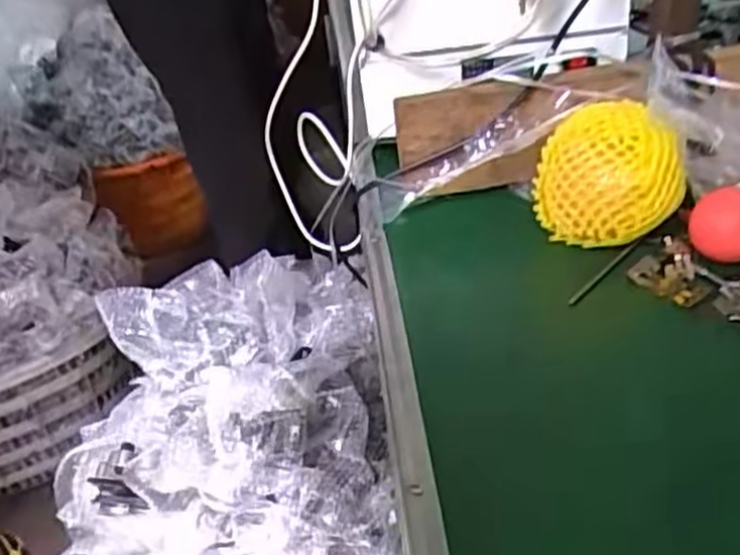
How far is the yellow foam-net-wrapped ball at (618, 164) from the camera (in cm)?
55.1
